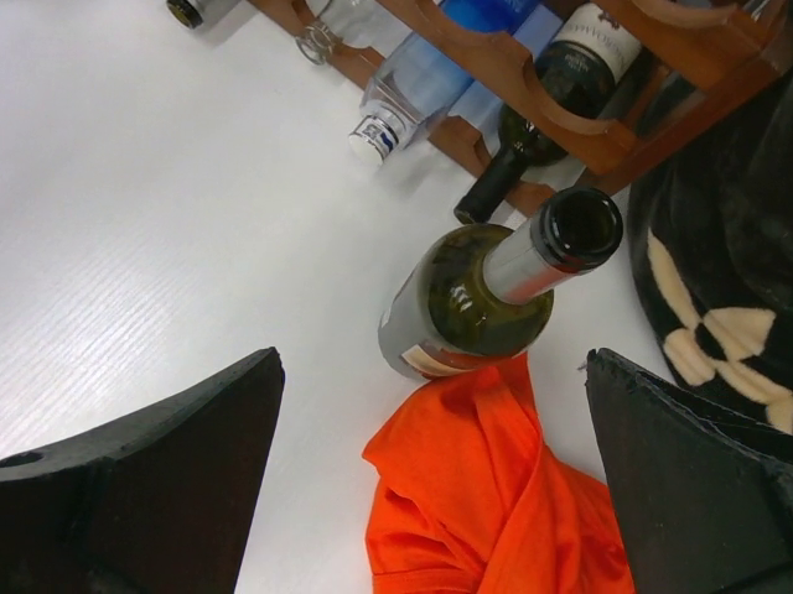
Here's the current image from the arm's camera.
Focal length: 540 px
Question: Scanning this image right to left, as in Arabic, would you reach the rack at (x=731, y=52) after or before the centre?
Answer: Before

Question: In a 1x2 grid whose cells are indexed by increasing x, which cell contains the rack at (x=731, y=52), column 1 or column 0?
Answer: Column 1

